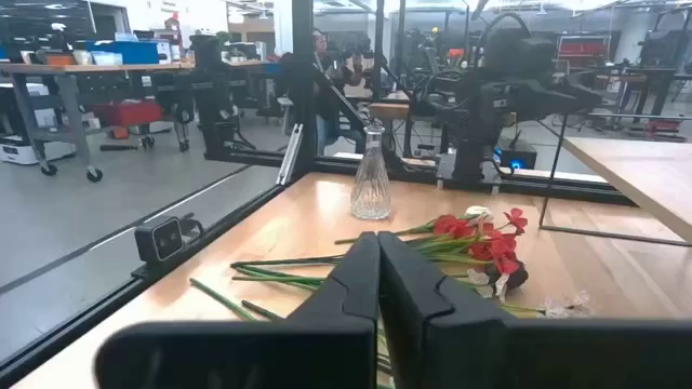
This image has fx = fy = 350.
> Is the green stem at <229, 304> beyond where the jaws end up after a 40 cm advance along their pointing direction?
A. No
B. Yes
A.
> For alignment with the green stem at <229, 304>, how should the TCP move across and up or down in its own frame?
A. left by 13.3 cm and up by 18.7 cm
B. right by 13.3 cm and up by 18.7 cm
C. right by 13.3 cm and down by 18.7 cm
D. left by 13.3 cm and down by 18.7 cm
D.
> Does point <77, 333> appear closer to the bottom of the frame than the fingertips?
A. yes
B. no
A.
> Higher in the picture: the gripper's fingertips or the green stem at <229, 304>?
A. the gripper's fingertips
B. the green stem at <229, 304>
A.
